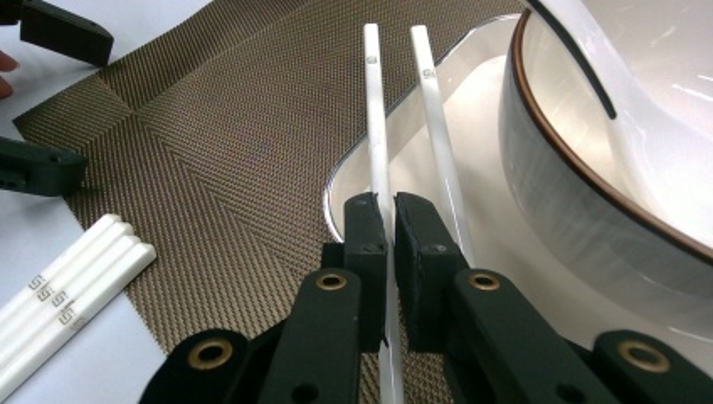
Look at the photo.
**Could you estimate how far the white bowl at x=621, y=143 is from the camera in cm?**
10.2

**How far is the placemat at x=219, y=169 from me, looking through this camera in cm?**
16.5

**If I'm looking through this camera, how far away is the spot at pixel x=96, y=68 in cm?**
21.9

